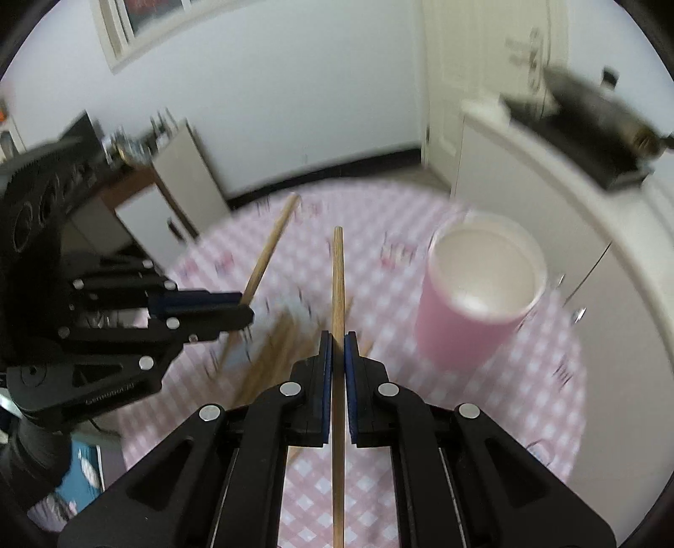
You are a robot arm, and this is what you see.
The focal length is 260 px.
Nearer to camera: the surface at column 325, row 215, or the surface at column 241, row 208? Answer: the surface at column 325, row 215
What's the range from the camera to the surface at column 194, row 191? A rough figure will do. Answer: about 108 cm
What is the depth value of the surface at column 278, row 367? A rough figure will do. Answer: about 23 cm
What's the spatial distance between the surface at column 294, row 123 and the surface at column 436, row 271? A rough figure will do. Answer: about 148 cm
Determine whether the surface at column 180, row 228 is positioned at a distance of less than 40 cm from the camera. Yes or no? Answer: no
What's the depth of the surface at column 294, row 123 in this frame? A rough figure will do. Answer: about 131 cm
